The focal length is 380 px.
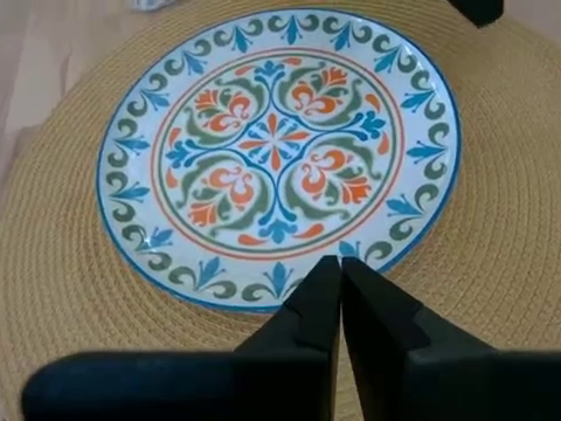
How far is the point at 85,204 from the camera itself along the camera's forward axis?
24.8 cm

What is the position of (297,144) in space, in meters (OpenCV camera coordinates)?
(0.011, -0.040, 0.230)

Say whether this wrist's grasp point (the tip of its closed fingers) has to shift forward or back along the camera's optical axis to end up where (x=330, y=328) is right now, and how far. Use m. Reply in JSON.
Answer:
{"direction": "back", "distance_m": 0.044}

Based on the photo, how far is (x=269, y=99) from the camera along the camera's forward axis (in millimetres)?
248

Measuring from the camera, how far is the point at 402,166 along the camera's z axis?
0.206 metres

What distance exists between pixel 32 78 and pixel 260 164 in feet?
0.722

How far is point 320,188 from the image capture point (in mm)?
213

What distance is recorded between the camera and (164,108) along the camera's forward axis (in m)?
0.250

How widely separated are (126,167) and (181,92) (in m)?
0.064

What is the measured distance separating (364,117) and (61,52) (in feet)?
0.857

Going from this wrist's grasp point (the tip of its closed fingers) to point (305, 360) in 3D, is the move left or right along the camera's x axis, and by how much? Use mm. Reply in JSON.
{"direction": "left", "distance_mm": 17}

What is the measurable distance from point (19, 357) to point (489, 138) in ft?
0.928

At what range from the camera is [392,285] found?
0.081 metres

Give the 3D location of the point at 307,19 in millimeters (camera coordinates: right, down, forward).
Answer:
(19, -131, 259)

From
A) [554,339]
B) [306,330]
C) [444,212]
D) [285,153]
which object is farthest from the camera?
[285,153]

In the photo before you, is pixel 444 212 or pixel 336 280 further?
pixel 444 212

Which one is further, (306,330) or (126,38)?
(126,38)

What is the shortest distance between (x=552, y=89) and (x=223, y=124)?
0.202 metres

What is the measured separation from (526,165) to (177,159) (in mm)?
200

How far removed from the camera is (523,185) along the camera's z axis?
0.193 meters

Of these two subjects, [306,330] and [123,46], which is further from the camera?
[123,46]

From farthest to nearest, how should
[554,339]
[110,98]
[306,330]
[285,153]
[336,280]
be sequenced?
[110,98] > [285,153] > [554,339] > [336,280] > [306,330]

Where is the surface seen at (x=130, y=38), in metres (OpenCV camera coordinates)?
(-0.120, -0.139, 0.316)

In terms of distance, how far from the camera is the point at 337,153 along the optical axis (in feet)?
0.726

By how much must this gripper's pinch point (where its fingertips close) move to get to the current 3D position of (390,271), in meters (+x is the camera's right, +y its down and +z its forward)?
(0.037, 0.012, 0.081)

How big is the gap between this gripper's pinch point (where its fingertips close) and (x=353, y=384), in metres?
0.085

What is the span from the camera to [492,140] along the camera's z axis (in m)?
0.209
